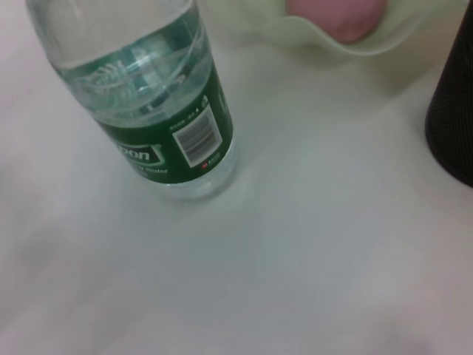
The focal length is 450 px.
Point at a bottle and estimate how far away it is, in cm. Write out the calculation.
Pixel: (166, 111)
Opposite edges: (83, 107), (215, 68)
Size in pixels = √((215 - 83)² + (107 - 68)²) = 138 px
Actual size ≈ 5.6 cm
Distance = focal length · actual size / size in pixels = 450 · 5.6 / 138 = 18.3 cm
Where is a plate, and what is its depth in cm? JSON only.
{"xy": [310, 38], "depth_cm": 25.7}
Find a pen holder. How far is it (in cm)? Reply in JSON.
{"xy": [454, 111], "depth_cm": 20.8}
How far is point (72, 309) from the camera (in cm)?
23.7
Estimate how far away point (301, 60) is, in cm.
29.0
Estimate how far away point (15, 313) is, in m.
0.241
